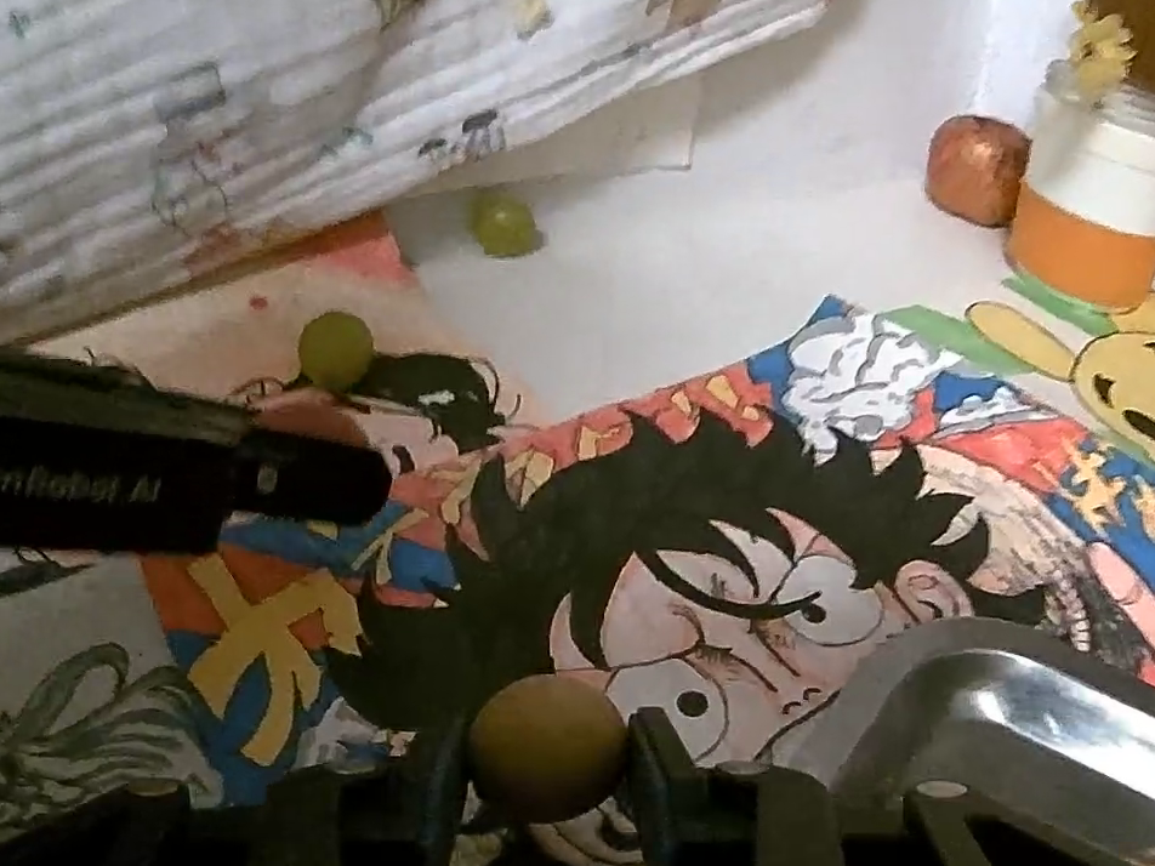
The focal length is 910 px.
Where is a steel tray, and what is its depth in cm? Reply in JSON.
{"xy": [984, 704], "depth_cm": 19.1}
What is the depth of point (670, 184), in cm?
40.7
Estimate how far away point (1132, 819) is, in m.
0.166
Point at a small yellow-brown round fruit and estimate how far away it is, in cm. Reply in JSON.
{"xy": [546, 741], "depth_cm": 12.9}
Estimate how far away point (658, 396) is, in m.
0.296
